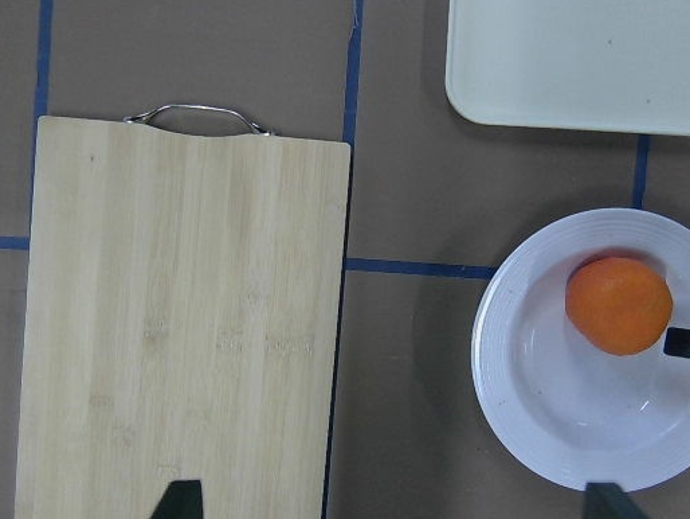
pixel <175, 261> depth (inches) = 19
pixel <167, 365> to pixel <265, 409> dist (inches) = 3
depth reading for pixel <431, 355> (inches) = 20
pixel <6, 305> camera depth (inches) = 19
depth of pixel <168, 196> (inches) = 19
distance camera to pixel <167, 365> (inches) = 19
